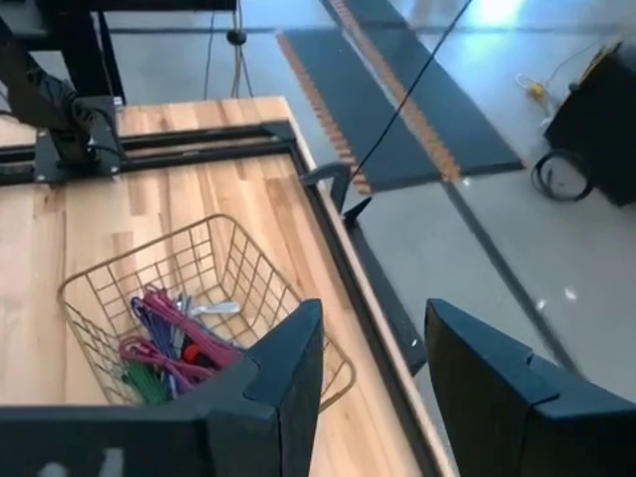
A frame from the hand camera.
Q1. If you stretched a string from the point at (x=558, y=31) straight to the point at (x=475, y=94), how long would it be?
A1. Approx. 148 cm

Q2. farther from camera: the point at (x=558, y=31) or the point at (x=151, y=392)?
A2. The point at (x=558, y=31)

Q3. How far into the scene is the point at (x=293, y=69), counting from the camera?
A3. Approx. 252 cm

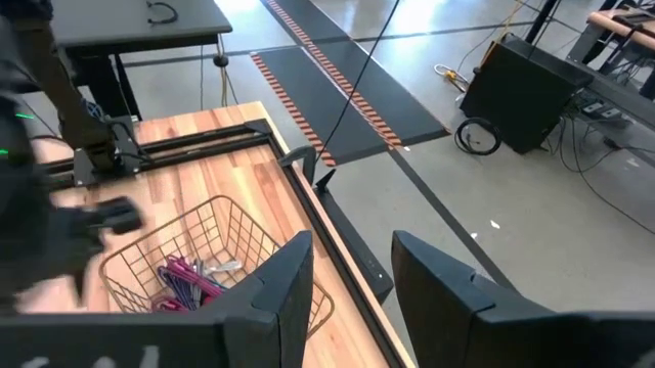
Q4. If you stretched a string from the point at (x=434, y=341) straight to the point at (x=428, y=67), how long would it be?
A4. Approx. 327 cm

Q5. farther from camera: the point at (x=212, y=93) or the point at (x=434, y=341)?
A5. The point at (x=212, y=93)

Q6. How far into the scene is the point at (x=466, y=175), counting from the camera?
A6. Approx. 211 cm

